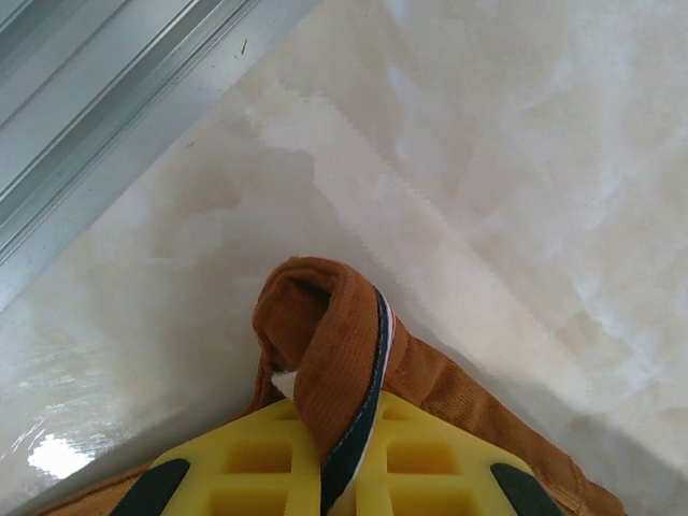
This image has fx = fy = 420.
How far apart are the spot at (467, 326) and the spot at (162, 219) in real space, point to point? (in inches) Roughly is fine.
Approximately 3 inches.
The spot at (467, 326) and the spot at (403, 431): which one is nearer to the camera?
The spot at (403, 431).
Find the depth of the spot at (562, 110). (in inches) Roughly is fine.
Approximately 4 inches.
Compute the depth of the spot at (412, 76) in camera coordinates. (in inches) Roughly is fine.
Approximately 4 inches.
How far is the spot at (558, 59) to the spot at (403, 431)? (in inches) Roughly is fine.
Approximately 4 inches.
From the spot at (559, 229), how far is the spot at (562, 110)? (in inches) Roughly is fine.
Approximately 1 inch.
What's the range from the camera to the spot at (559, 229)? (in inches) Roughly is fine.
Approximately 4 inches.
